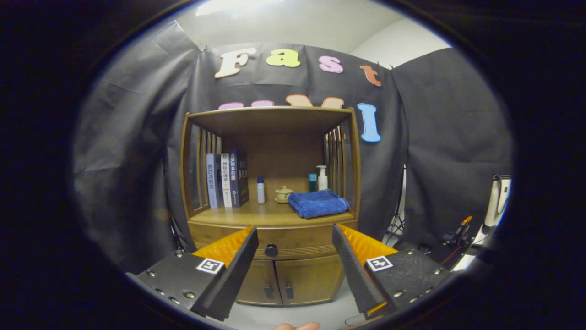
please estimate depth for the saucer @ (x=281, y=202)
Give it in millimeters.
Close to 634mm.
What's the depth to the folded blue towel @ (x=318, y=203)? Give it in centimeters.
Around 45.3cm.
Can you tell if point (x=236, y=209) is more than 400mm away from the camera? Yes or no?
Yes
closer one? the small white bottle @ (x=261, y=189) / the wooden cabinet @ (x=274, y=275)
Should be the wooden cabinet.
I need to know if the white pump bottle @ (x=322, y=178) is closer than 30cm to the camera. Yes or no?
No
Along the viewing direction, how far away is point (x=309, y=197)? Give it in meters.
About 0.522m from the camera.
